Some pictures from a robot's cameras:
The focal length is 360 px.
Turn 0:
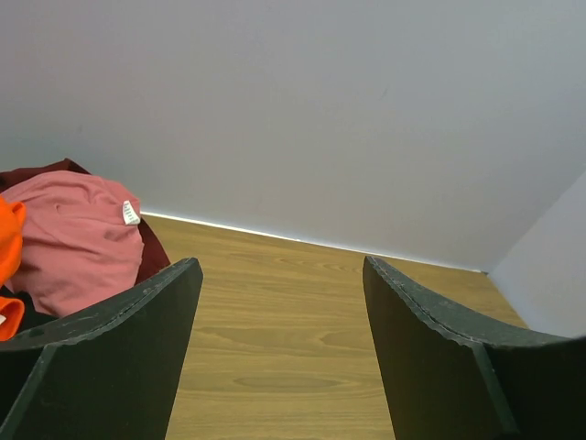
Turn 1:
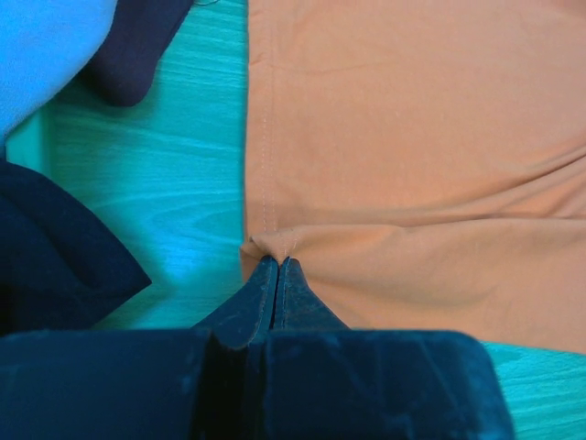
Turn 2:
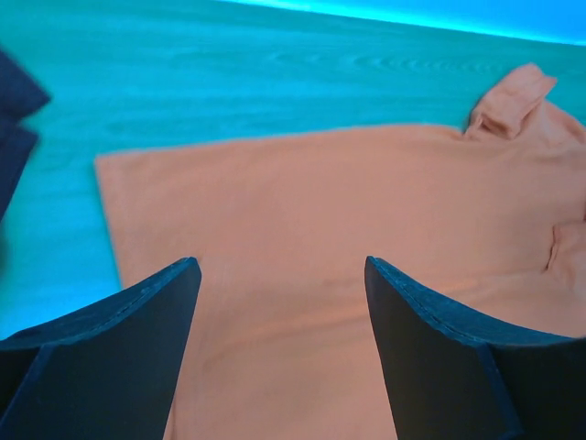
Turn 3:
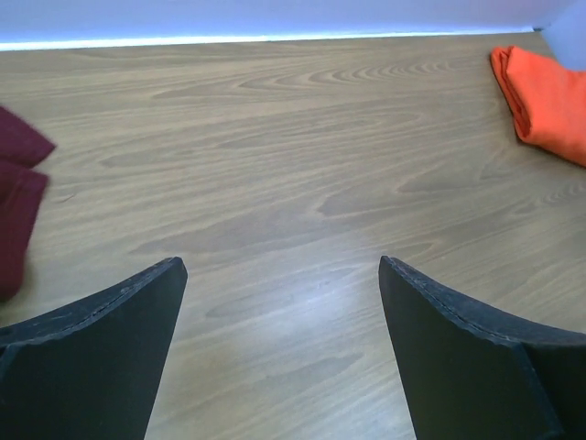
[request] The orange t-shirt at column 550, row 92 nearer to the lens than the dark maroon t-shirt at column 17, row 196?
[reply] nope
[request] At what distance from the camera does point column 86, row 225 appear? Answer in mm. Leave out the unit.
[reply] 315
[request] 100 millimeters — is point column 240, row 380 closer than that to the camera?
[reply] nope
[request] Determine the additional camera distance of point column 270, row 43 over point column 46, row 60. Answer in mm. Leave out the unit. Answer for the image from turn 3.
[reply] 93
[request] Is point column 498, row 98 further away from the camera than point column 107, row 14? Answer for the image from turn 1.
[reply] yep
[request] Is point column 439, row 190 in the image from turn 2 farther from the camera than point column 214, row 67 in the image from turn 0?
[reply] nope
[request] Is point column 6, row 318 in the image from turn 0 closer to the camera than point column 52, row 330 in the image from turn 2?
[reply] nope
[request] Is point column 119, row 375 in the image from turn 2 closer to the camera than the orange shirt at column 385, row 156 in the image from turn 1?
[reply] yep
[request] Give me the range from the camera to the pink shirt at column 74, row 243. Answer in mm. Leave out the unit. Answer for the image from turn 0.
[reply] 390
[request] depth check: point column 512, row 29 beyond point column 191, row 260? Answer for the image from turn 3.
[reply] yep
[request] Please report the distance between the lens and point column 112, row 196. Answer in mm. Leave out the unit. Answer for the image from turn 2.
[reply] 263
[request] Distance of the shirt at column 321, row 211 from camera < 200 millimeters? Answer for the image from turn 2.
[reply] nope
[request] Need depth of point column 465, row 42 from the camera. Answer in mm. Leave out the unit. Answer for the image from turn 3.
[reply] 569
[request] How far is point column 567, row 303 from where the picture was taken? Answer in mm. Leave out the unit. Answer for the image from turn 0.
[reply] 770
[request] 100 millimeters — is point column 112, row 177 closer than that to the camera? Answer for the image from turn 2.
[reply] nope
